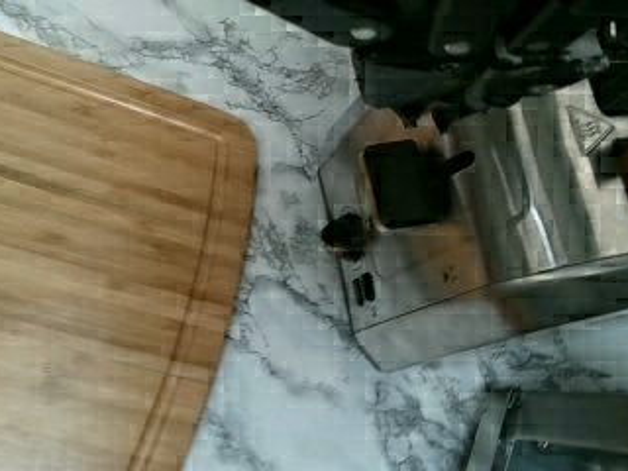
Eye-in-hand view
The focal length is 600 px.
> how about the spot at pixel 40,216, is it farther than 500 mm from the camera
No.
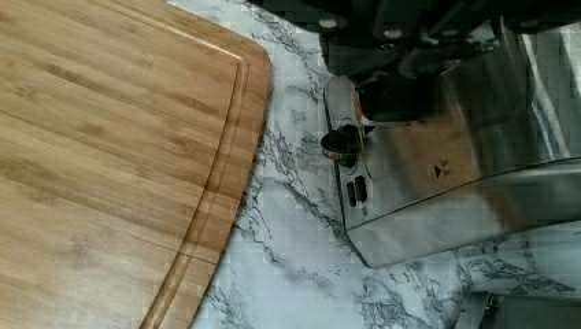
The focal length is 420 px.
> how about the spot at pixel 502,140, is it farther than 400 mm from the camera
No.
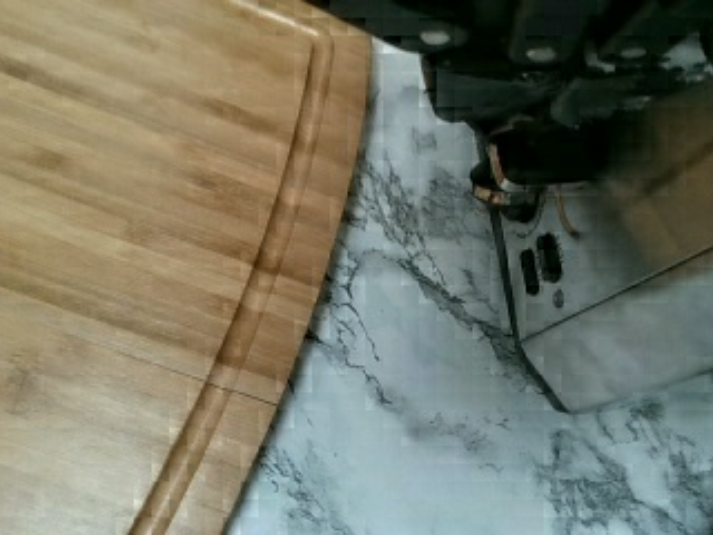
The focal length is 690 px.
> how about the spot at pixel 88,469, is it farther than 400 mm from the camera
No.
